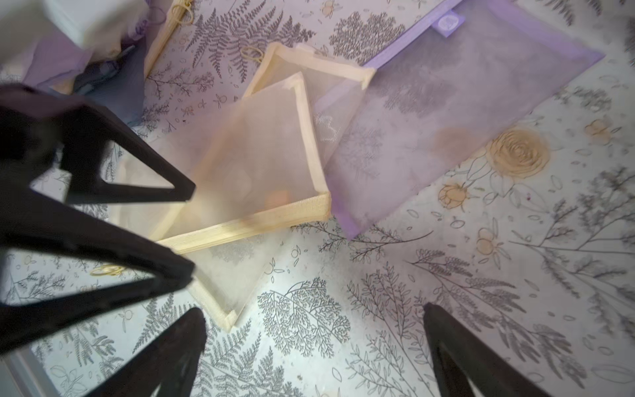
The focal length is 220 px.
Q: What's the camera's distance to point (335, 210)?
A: 0.188 metres.
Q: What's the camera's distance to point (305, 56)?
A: 0.226 metres.
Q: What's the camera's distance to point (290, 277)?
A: 0.185 metres.
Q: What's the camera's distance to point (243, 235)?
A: 0.177 metres.
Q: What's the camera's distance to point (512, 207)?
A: 0.161 metres.
